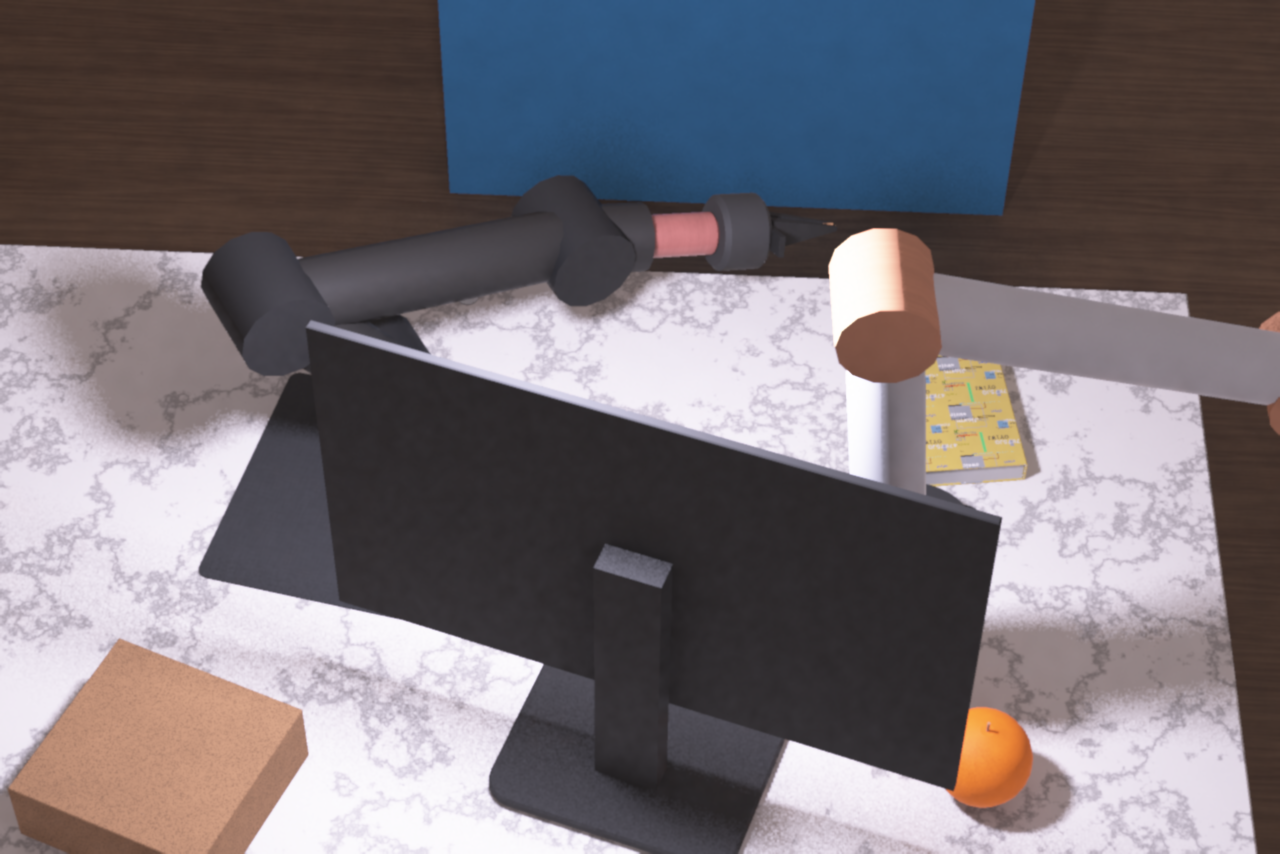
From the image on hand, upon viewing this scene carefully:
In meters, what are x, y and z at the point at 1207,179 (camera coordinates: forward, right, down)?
(3.704, 0.801, -0.349)

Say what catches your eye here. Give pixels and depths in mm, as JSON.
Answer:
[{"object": "monitor", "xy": [650, 590], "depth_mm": 1991}]

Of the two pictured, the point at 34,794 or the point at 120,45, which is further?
the point at 120,45

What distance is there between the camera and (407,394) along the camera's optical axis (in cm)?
197.2

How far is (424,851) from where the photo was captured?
84.91 inches

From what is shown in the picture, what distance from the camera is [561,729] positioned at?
222.5cm

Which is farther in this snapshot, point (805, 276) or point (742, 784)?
point (805, 276)

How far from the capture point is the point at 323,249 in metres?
3.594

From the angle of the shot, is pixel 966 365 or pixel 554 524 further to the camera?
pixel 966 365

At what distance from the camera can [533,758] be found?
2205mm

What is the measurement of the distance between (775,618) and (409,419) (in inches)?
12.49

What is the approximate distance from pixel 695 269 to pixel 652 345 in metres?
1.042

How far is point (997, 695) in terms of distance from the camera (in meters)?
2.267

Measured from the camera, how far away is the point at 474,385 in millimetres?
1935

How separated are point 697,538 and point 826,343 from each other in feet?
2.022

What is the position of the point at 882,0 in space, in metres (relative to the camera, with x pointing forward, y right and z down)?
(3.376, 0.312, -0.548)

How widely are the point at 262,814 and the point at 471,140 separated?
1598 mm

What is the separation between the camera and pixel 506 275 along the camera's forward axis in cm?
234.8
